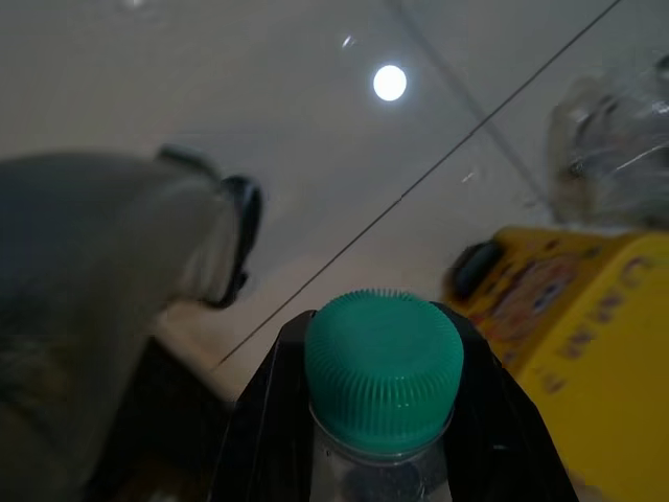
the yellow pack near (586, 315) range from camera - 14.7in
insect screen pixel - not found
Euclidean the green cap near (384, 368)–the spot at pixel (459, 368) - 0.6in
